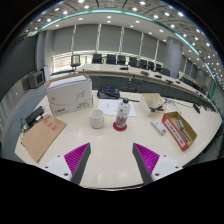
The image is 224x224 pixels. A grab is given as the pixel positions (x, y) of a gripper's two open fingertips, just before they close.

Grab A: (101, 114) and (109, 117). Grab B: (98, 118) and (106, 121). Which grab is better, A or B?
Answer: B

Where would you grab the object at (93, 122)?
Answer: [[89, 121], [104, 120]]

